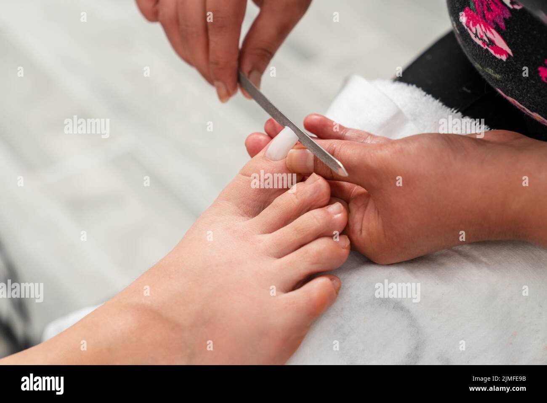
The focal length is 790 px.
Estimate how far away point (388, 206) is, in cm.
38.8
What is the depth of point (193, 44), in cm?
45.9
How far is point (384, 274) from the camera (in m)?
0.388
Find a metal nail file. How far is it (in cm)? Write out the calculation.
Pixel: (291, 125)
Opposite edges: (237, 74), (346, 175)
Apparent size = √((346 - 237)² + (175 - 74)²) = 149 px
Real size ≈ 7.6 cm
Distance = focal length × real size / apparent size = 790 × 7.6 / 149 = 40.3 cm
